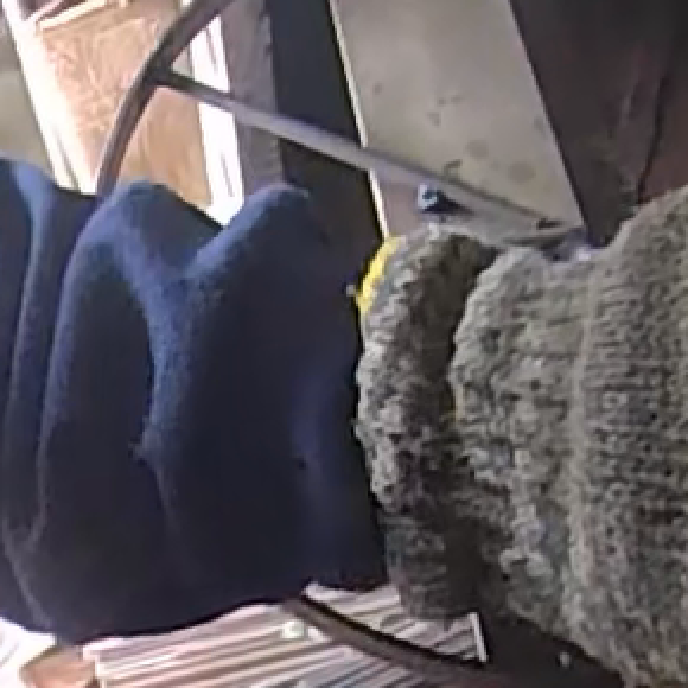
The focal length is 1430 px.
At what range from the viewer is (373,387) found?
0.760ft

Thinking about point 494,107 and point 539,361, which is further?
point 494,107

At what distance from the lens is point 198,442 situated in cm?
23.5

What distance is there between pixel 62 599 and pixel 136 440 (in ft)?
0.124

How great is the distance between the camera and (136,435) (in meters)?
0.238

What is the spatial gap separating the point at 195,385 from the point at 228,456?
0.042ft

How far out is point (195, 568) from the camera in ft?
0.824

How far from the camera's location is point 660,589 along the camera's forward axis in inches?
8.19

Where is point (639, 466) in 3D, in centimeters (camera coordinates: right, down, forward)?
(4.2, 1.7, 20.7)

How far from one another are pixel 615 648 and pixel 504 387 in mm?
43

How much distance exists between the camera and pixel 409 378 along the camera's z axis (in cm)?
23.1

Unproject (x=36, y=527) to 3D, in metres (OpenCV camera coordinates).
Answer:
(-0.052, 0.031, 0.247)

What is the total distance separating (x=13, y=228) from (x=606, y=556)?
0.122 metres

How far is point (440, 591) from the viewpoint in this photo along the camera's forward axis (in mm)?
237

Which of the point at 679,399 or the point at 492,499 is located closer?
the point at 679,399

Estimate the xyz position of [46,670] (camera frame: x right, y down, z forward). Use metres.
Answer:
(-0.259, 0.282, 1.269)

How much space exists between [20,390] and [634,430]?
105mm

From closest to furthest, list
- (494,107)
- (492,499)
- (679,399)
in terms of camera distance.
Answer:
(679,399) → (492,499) → (494,107)

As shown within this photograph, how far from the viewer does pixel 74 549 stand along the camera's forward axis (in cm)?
24.8

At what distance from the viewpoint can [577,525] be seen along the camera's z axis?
0.216 meters

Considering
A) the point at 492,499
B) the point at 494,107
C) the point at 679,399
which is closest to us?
the point at 679,399

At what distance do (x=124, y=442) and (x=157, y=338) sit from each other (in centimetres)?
1.8
